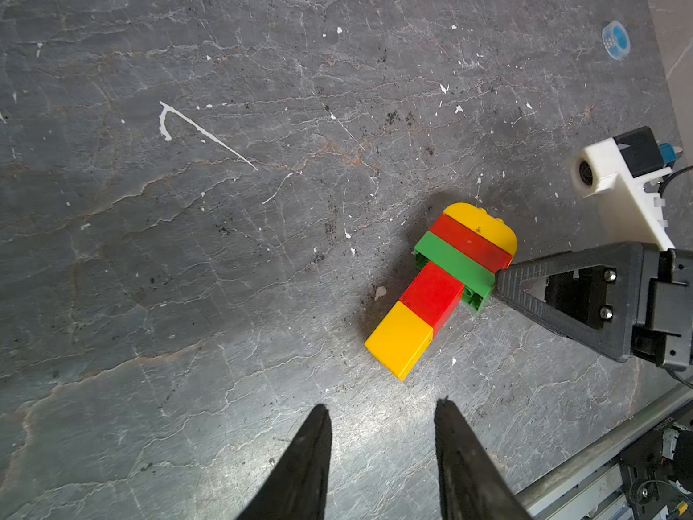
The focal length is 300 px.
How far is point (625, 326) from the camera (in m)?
0.176
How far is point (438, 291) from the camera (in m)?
0.217
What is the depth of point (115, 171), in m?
0.182
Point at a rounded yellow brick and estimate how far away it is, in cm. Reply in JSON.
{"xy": [472, 216], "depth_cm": 23.2}
